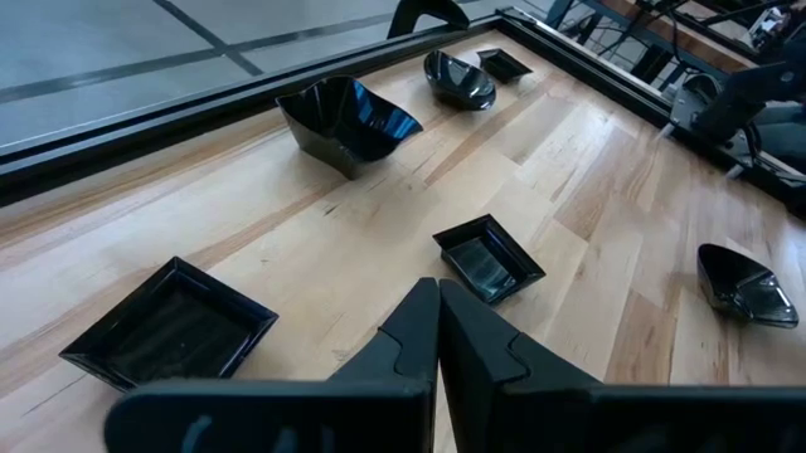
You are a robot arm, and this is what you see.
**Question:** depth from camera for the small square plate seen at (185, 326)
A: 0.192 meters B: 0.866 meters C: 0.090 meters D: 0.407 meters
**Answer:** A

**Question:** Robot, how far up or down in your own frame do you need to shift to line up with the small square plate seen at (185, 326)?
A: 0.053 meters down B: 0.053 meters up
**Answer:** A

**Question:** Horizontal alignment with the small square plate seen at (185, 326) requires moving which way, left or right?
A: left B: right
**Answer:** A

